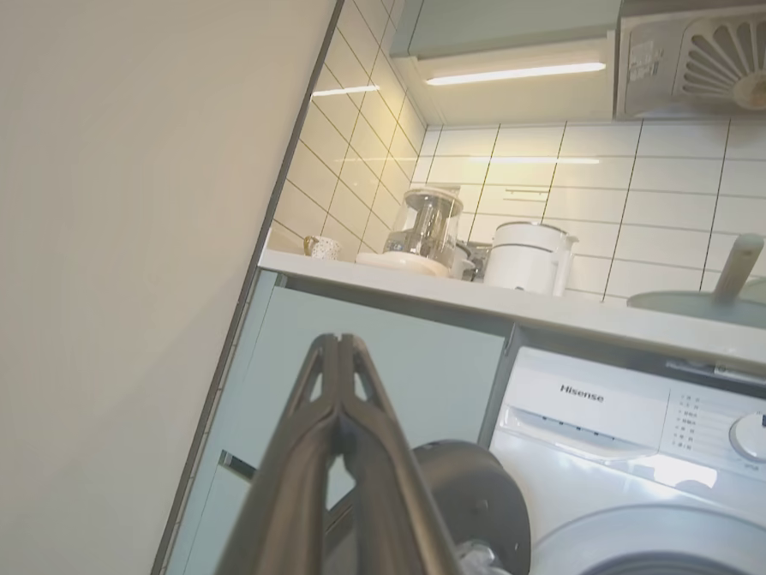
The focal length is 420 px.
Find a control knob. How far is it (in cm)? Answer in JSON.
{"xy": [757, 434], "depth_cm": 46.7}
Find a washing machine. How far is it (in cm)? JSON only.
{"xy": [712, 494], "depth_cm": 46.7}
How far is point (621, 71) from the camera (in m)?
0.89
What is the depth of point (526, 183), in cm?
113.8
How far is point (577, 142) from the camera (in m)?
1.09
